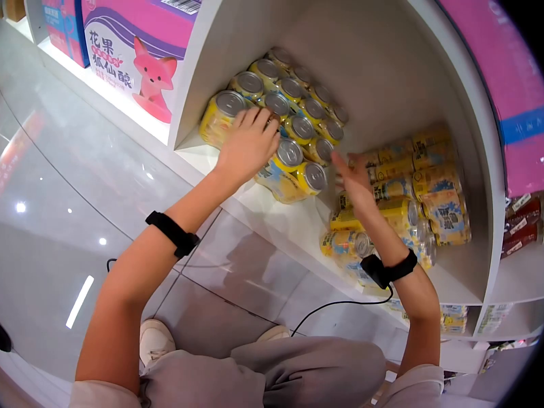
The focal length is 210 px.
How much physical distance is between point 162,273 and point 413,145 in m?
0.580

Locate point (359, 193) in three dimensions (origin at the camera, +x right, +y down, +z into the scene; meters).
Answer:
(0.133, -0.016, 0.300)

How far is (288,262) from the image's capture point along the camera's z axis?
0.588 metres

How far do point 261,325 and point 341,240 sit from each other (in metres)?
0.332

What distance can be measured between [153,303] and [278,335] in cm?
34.5

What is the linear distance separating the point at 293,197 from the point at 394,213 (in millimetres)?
211

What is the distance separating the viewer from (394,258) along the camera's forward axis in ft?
0.908

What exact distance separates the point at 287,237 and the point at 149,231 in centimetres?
31.7

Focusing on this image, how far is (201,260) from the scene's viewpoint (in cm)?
47.3

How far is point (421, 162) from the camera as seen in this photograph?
1.219ft

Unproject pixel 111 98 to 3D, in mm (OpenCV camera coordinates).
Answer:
(-333, -231, 304)

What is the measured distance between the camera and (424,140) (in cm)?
38.8

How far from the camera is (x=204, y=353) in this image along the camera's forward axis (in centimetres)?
45.7

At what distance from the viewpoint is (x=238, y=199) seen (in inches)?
16.59

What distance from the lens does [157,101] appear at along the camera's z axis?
29.6 cm

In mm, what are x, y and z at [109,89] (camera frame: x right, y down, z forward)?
(-344, -255, 301)

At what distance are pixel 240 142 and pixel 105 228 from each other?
0.388m

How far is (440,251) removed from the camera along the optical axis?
431 millimetres

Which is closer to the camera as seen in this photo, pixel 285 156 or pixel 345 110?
pixel 285 156
